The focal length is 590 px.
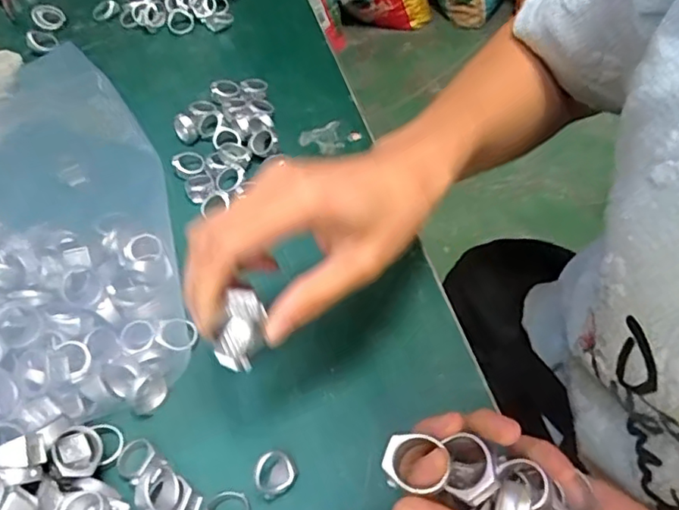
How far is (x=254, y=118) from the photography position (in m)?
0.445

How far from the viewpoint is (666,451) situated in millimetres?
266

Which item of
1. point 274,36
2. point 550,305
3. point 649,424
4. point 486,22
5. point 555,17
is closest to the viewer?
point 649,424

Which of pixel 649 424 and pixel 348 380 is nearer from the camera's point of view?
pixel 649 424

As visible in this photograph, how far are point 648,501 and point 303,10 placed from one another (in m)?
0.478

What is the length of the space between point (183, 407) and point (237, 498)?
6.2 cm

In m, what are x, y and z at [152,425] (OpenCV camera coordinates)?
(-0.104, 0.095, 0.330)

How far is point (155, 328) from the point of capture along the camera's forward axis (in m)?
0.353

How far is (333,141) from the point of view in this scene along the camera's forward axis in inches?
17.53

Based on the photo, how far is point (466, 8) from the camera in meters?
1.771

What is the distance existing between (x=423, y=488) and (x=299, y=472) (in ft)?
0.338

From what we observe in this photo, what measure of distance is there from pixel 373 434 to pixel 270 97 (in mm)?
284

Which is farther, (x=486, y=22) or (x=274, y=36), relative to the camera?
(x=486, y=22)

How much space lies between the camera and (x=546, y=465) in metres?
0.241

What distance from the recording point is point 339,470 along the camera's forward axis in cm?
31.2

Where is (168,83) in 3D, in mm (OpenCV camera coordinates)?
(-144, -144, 497)

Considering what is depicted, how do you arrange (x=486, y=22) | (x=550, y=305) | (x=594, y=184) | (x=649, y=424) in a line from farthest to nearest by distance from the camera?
(x=486, y=22) → (x=594, y=184) → (x=550, y=305) → (x=649, y=424)

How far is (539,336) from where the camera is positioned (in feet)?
1.455

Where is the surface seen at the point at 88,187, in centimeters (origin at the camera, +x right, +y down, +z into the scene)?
(-19.0, -5.1, 44.9)

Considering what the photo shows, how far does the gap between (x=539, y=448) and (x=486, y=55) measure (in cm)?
25.9

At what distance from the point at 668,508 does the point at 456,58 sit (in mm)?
1566

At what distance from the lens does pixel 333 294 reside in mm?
263

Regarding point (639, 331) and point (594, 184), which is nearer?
point (639, 331)
